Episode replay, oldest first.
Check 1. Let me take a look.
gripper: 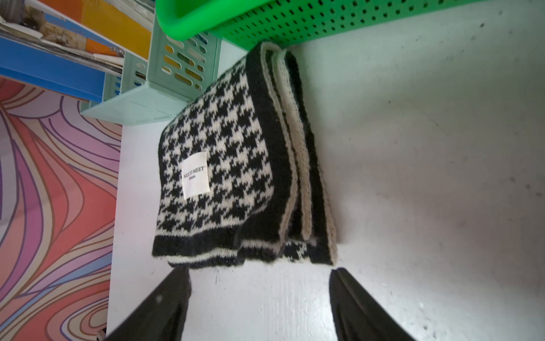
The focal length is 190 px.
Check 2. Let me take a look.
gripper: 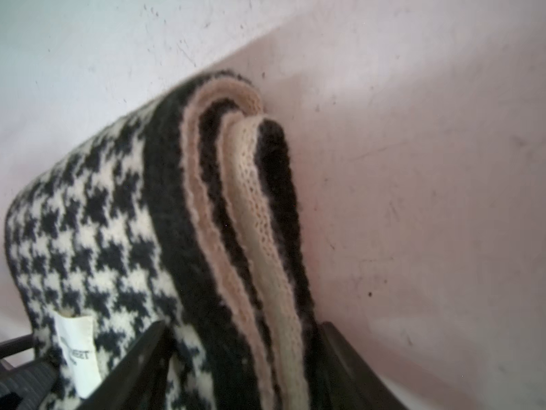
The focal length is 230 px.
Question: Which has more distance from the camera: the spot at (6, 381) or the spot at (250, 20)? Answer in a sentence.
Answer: Out of the spot at (250, 20) and the spot at (6, 381), the one further from the camera is the spot at (6, 381).

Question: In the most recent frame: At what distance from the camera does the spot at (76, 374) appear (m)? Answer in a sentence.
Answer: In camera coordinates, the spot at (76, 374) has a depth of 0.115 metres.

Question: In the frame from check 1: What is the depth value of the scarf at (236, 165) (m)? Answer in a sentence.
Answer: Measured from the camera, the scarf at (236, 165) is 0.180 metres away.

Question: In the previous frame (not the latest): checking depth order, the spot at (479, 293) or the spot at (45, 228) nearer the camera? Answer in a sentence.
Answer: Weighing the spot at (479, 293) against the spot at (45, 228) for camera distance, the nearer is the spot at (479, 293).

